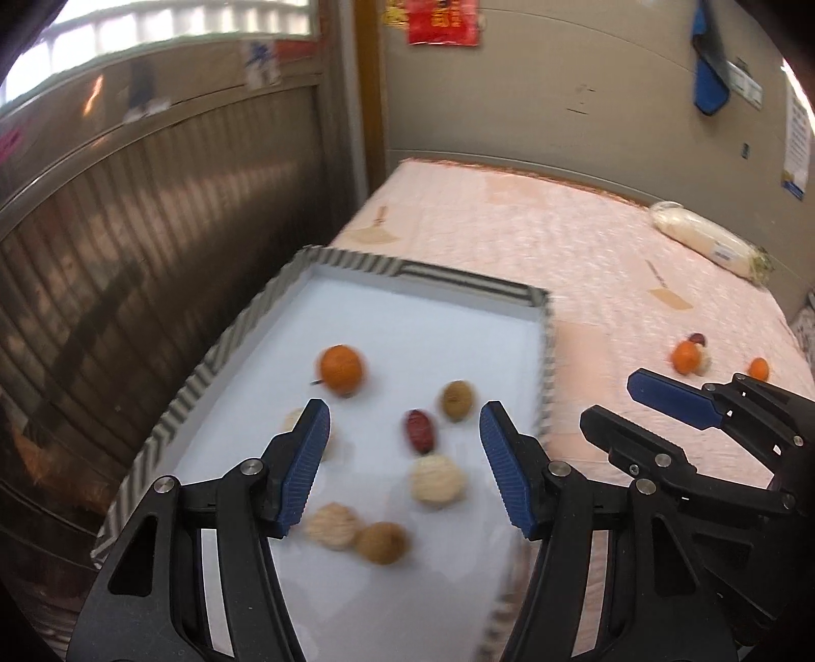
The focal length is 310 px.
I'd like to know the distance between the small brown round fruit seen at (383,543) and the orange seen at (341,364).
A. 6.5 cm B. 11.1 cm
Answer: B. 11.1 cm
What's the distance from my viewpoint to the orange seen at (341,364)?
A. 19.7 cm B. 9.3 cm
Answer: A. 19.7 cm
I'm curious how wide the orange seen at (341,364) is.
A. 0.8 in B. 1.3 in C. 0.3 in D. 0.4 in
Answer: B. 1.3 in
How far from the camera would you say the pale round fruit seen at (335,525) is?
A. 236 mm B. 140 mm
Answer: B. 140 mm
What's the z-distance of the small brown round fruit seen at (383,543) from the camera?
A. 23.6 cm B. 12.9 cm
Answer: B. 12.9 cm
